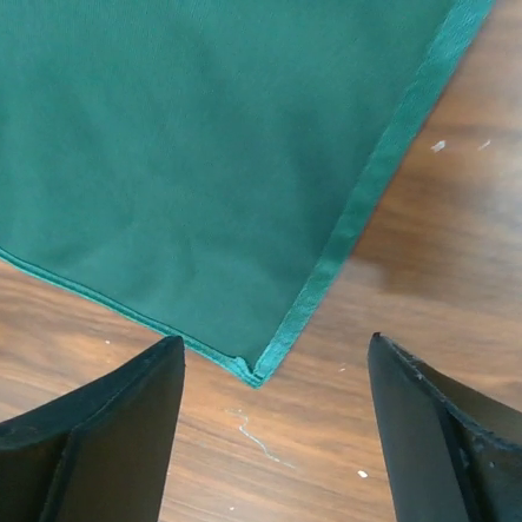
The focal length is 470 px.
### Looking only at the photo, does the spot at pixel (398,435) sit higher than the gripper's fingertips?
No.

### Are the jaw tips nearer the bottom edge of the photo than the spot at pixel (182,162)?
Yes.

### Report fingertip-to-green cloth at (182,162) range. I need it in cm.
~7 cm.

